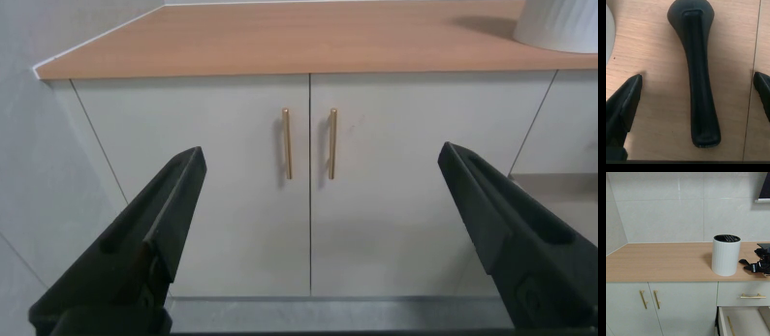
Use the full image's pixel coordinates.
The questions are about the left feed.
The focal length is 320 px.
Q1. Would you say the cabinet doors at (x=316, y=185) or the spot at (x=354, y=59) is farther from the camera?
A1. The cabinet doors at (x=316, y=185), I'd say.

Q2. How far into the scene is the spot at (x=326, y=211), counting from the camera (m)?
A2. The depth is 0.695 meters.

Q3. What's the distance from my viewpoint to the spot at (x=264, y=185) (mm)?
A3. 650 millimeters or so.

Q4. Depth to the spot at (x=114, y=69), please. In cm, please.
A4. Roughly 50.1 centimeters.

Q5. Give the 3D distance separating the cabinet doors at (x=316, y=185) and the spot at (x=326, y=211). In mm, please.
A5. I get 79 millimeters.

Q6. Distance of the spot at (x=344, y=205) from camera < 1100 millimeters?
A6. Yes.

